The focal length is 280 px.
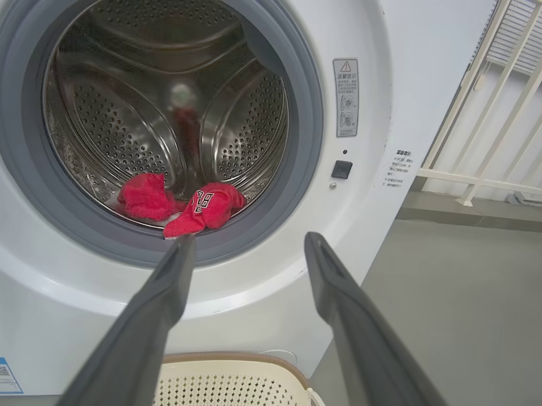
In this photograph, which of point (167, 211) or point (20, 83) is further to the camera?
point (167, 211)

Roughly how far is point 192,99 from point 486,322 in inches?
41.06

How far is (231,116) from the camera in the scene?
569 mm

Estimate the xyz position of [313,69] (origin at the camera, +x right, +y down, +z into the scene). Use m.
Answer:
(0.042, -0.135, 0.277)

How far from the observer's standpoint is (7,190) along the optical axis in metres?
0.26

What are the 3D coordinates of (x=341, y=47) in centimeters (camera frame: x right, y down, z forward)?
(7.1, -15.5, 27.4)

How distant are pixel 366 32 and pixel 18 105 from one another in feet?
1.10

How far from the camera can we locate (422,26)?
266mm

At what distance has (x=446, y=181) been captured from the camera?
150.4 cm

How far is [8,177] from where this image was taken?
0.839ft

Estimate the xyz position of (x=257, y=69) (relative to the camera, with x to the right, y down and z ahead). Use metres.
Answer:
(-0.025, -0.256, 0.520)

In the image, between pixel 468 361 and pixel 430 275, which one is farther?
pixel 430 275

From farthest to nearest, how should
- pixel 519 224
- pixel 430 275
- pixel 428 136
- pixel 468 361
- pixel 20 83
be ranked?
pixel 519 224 → pixel 430 275 → pixel 468 361 → pixel 428 136 → pixel 20 83

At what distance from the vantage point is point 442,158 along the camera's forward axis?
4.701ft

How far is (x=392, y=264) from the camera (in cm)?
103.3

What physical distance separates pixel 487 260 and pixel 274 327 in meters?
1.14

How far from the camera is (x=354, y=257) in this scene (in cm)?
40.7

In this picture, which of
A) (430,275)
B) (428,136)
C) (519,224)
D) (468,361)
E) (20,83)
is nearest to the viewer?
(20,83)

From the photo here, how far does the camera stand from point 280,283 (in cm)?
40.5

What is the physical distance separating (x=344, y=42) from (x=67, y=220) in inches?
14.03

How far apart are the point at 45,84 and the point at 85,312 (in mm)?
284

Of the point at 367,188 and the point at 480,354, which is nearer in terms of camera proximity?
the point at 367,188

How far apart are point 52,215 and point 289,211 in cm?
27.9
